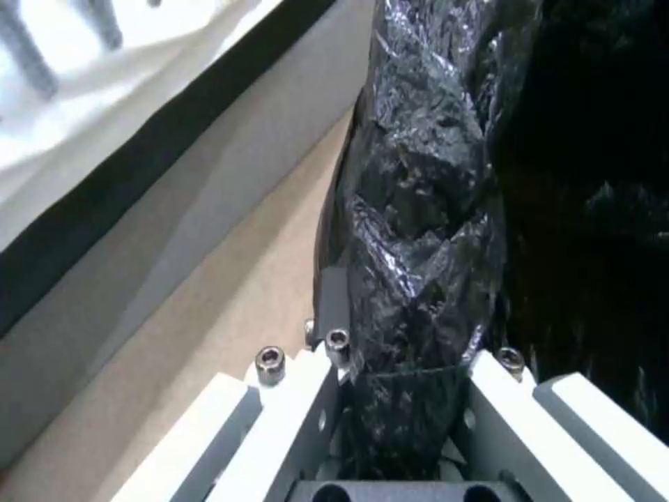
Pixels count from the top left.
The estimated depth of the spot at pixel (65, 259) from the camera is 39 centimeters.
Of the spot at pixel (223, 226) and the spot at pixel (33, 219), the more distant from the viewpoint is the spot at pixel (223, 226).
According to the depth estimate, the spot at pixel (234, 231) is 67 centimeters from the camera.
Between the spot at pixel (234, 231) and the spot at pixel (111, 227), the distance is 25 centimeters.
